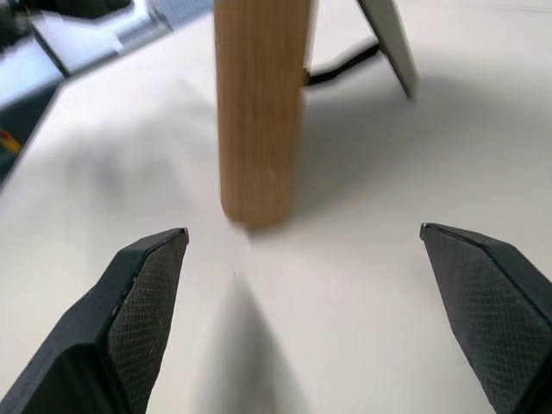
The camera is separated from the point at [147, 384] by 7.1 centimetres.
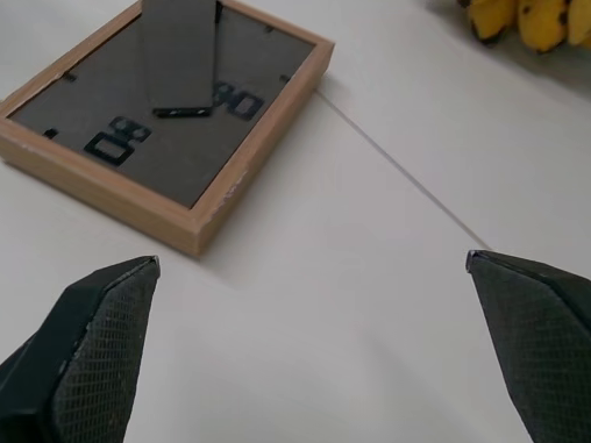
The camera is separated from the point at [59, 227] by 19.9 centimetres.
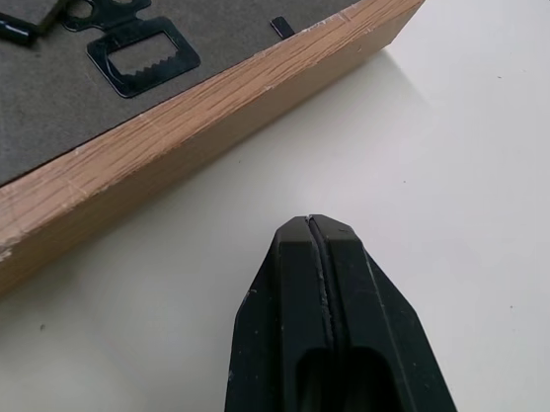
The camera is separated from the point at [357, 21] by 11.2 centimetres.
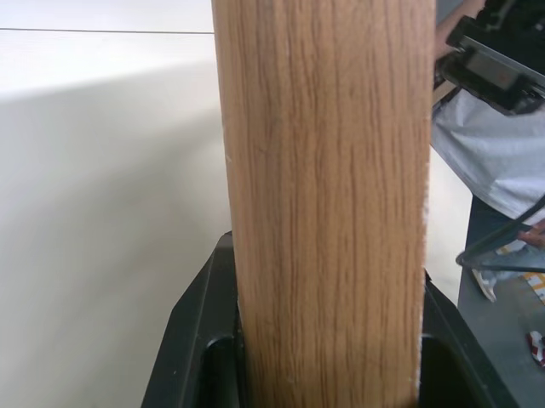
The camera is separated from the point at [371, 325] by 5.7 centimetres.
